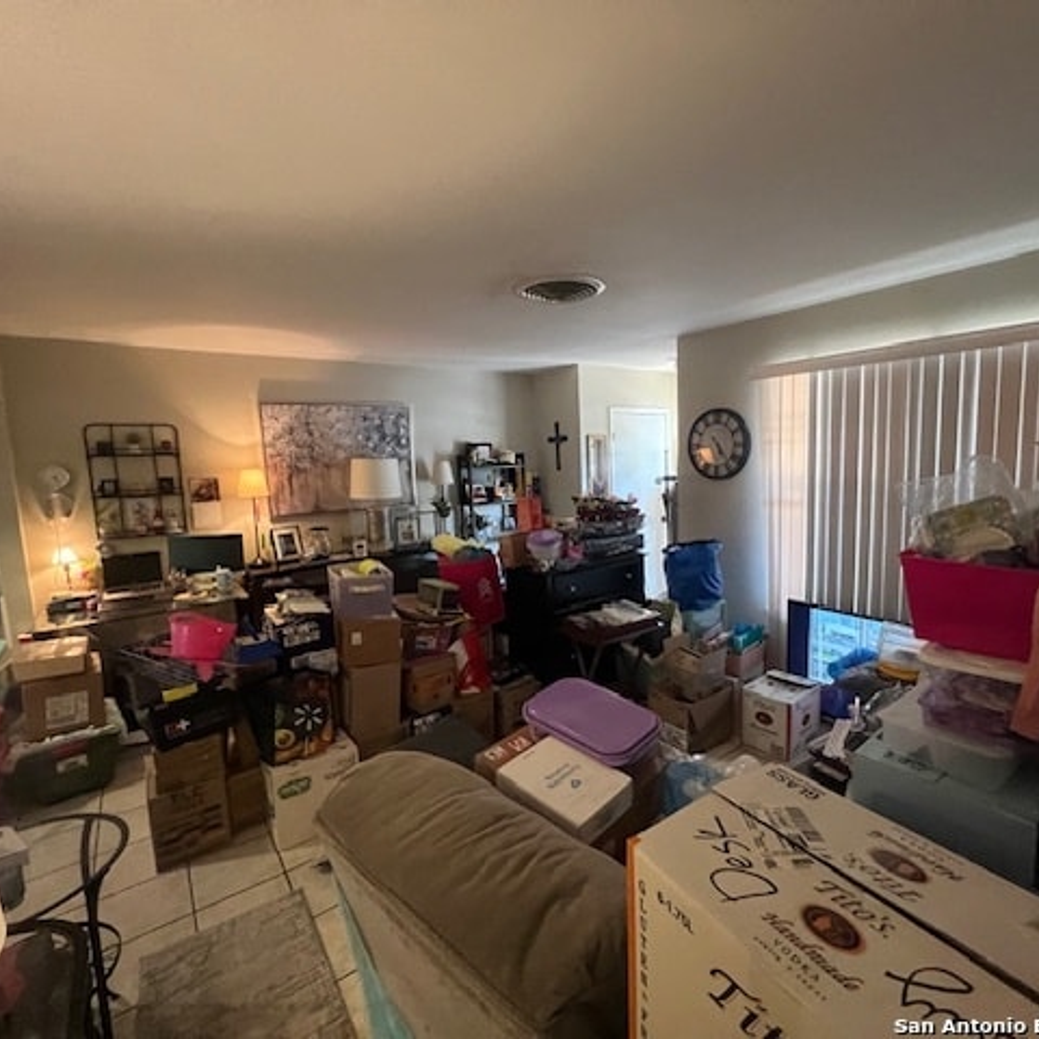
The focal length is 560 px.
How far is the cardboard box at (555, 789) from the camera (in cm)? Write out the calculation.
Edges: (519, 753), (620, 818)
Physical size ≈ 23.7 cm
Size in pixels = √((620 - 519)² + (818 - 753)²) = 120 px
Depth = focal length × physical size / size in pixels = 560 × 23.7 / 120 = 110.6 cm
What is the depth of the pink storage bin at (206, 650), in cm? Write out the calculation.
Edges: (203, 613), (203, 679)
Physical size ≈ 26.9 cm
Size in pixels = 679 - 613 = 66 px
Depth = focal length × physical size / size in pixels = 560 × 26.9 / 66 = 228.2 cm
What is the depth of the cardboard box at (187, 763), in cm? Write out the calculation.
Edges: (148, 773), (225, 754)
Physical size ≈ 31.0 cm
Size in pixels = √((225 - 148)² + (773 - 754)²) = 79 px
Depth = focal length × physical size / size in pixels = 560 × 31.0 / 79 = 219.7 cm
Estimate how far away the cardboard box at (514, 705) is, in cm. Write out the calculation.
Edges: (529, 675), (498, 737)
Physical size ≈ 35.2 cm
Size in pixels = √((529 - 498)² + (737 - 675)²) = 69 px
Depth = focal length × physical size / size in pixels = 560 × 35.2 / 69 = 285.7 cm
